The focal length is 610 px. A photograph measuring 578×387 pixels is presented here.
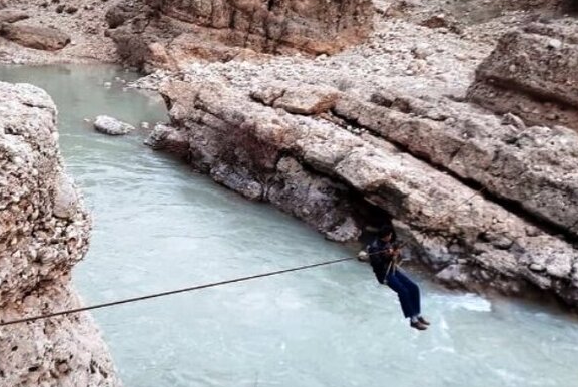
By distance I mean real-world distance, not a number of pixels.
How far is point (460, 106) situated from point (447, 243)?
4.00 metres

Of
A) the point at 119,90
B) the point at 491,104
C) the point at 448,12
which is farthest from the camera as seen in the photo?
the point at 448,12

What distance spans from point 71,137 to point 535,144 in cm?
1126

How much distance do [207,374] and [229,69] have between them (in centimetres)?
1752

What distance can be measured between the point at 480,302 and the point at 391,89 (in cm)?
637

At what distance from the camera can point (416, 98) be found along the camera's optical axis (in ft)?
44.7

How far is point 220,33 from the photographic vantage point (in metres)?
26.2

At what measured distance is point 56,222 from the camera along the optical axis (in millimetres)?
3687

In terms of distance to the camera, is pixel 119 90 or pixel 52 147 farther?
pixel 119 90

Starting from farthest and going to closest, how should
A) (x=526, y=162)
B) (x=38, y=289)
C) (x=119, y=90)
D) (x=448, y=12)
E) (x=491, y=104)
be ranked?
(x=448, y=12) → (x=119, y=90) → (x=491, y=104) → (x=526, y=162) → (x=38, y=289)

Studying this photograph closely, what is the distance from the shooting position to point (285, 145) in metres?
13.0

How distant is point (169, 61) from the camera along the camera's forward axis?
25236 millimetres

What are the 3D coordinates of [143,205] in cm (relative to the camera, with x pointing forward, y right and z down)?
(1225, -293, 23)

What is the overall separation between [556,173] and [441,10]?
735 inches

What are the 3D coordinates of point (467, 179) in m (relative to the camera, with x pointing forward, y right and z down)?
(11.47, 3.37, -0.26)

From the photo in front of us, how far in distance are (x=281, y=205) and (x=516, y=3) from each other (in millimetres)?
18386

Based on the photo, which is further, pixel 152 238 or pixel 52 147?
pixel 152 238

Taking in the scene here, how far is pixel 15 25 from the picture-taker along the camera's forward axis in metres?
26.9

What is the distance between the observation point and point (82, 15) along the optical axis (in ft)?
98.2

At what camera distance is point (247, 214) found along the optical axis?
12447mm

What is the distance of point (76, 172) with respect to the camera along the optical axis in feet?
44.1

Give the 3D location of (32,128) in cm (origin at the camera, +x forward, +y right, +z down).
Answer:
(347, -146, -37)
